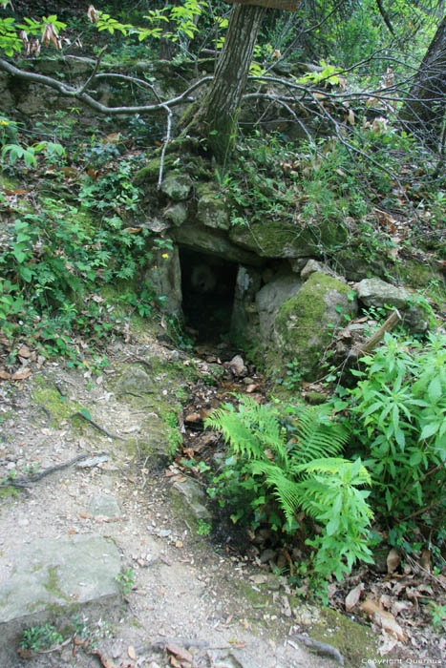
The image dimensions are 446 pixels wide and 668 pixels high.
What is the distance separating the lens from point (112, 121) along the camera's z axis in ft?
19.4

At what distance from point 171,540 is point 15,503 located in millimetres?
1135

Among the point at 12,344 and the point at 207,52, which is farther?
the point at 207,52

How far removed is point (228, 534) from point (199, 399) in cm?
170

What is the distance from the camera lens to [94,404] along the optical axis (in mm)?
3703

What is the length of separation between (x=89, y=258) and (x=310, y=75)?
3.76 m

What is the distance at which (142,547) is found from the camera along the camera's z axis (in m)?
2.73

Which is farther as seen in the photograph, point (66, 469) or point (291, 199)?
point (291, 199)

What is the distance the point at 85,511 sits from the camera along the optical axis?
2816 mm

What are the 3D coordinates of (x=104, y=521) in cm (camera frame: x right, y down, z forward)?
(-86, 136, 280)

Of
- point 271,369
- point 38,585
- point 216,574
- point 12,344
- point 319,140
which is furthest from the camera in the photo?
point 319,140

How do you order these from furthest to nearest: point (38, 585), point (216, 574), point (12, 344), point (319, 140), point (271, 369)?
point (319, 140)
point (271, 369)
point (12, 344)
point (216, 574)
point (38, 585)

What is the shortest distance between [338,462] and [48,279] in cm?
313

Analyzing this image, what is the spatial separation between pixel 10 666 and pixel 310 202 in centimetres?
511

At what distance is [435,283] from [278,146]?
307 cm

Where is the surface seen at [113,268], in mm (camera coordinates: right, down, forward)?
(-1340, -798, 4699)

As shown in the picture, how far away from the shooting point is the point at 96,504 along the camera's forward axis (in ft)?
9.53

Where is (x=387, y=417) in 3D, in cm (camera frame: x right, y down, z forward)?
(118, 60, 277)

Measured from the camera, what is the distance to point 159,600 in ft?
8.03

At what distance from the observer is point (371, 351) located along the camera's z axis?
349 centimetres

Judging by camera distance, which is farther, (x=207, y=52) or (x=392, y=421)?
(x=207, y=52)

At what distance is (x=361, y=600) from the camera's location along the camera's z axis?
8.87 ft

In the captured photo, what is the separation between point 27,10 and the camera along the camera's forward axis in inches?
290
